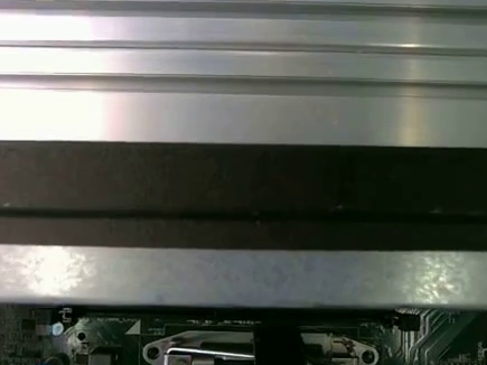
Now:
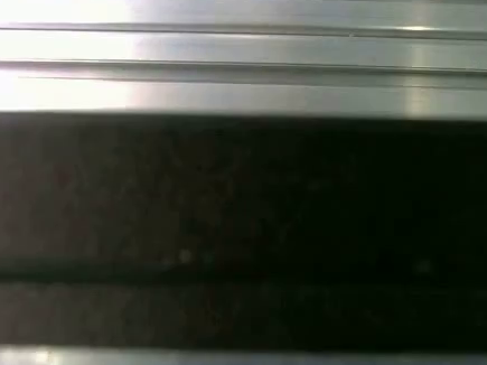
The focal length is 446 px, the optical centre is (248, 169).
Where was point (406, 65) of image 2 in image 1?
[406, 78]
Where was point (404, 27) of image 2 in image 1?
[404, 44]
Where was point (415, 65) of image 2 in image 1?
[414, 78]
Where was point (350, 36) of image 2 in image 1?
[356, 53]
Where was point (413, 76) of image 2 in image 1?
[413, 88]
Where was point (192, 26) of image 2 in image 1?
[215, 44]
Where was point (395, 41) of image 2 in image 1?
[396, 57]
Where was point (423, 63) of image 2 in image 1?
[421, 76]
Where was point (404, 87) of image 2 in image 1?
[405, 98]
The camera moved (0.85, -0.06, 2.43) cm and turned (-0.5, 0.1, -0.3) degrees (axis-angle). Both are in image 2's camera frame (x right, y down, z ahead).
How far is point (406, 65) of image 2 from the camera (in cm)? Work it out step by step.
Match in image 1: (406, 78)
Lens distortion: small
With the camera's turn undone = (406, 78) rotated by (0.5, -0.1, 0.3) degrees = (406, 75)
Shift in y = 75 - 65 = 10 px
Pixels from centre = 75 - 169 = -94 px
Depth = (focal length * move down - pixels from centre * move ahead) / shift = (446 * (-0.06) - (-94) * 2.43) / 10 = (-26.76 - (-228.42)) / 10 = 201.66 / 10 = 20.2 cm
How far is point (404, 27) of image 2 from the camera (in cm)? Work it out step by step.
Match in image 1: (404, 44)
Lens distortion: small
With the camera's turn undone = (404, 44) rotated by (0.5, -0.1, 0.3) degrees = (404, 41)
Shift in y = 41 - 27 = 14 px
Pixels from centre = 41 - 169 = -128 px
Depth = (focal length * move down - pixels from centre * move ahead) / shift = (446 * (-0.06) - (-128) * 2.43) / 14 = (-26.76 - (-311.04)) / 14 = 284.28 / 14 = 20.3 cm
